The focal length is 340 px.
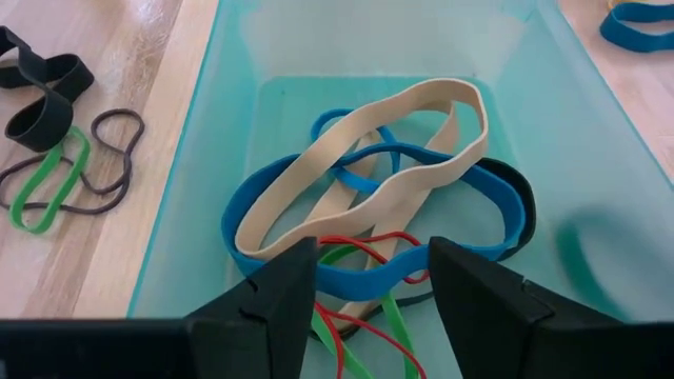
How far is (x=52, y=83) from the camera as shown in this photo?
0.752 ft

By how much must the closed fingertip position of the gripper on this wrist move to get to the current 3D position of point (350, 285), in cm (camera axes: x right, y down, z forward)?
(-0.6, 1.8, 2.5)

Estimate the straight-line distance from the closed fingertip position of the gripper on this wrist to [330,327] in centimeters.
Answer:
5.0

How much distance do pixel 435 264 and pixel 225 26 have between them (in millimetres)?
167

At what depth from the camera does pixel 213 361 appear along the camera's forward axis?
0.130 ft

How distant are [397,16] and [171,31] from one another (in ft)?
0.61

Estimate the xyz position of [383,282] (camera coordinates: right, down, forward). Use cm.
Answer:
(1.8, 3.7, 14.0)

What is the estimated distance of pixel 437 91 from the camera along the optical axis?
0.20 m

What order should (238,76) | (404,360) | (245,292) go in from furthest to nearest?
(238,76)
(404,360)
(245,292)

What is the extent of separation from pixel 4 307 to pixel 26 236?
3.8 centimetres

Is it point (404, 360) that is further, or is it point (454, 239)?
point (454, 239)

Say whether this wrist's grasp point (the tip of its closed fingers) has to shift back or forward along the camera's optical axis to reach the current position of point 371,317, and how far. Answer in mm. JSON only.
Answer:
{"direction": "forward", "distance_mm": 48}

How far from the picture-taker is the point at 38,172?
0.645 feet

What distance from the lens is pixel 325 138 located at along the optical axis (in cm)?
18.2

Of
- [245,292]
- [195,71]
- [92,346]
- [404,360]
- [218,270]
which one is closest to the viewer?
[92,346]

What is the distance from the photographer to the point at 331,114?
0.22 meters

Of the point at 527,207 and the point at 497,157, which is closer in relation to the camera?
the point at 527,207

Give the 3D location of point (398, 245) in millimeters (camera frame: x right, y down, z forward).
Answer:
(31, 28, 177)

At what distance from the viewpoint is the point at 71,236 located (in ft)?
0.59

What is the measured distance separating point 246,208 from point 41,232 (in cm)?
11.3

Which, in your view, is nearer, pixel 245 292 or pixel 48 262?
pixel 245 292

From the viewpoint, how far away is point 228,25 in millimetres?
187

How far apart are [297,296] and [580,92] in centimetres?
17.2

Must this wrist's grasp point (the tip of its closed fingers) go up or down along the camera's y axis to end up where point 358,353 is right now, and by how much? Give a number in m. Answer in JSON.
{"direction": "down", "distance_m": 0.053}

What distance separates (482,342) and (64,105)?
9.75 inches

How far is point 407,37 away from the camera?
0.23m

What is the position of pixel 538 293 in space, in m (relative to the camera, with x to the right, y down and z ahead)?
(0.040, 0.020, 0.068)
